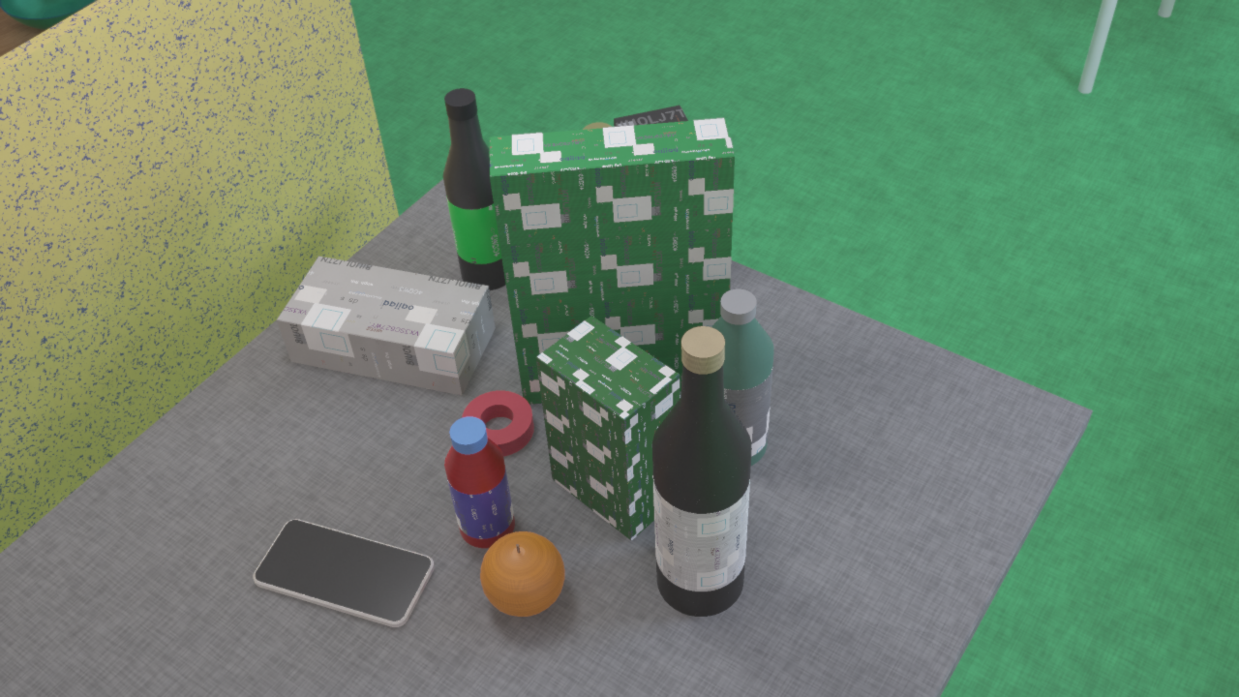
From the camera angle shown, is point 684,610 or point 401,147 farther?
point 401,147

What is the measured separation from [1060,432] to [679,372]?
0.37 m

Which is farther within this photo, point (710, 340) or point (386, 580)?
point (386, 580)

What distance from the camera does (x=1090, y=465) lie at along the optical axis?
196.4 centimetres

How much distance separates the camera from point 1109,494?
1924mm

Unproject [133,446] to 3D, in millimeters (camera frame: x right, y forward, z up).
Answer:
(-476, 1202, -96)

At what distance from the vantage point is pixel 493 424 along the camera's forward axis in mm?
1202

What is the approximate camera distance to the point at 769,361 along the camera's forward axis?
1.06 m

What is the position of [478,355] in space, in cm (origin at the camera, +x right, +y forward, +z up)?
(-14.4, 125.5, -0.7)

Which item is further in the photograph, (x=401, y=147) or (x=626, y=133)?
(x=401, y=147)

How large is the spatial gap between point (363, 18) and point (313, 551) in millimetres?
2128

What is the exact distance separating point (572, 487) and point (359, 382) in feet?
0.88

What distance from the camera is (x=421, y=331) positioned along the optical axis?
1205 millimetres

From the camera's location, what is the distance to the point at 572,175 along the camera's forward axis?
39.87 inches

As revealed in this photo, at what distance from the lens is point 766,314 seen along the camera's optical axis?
1290mm

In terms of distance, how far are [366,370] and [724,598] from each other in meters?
0.45

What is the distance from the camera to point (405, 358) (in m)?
1.21
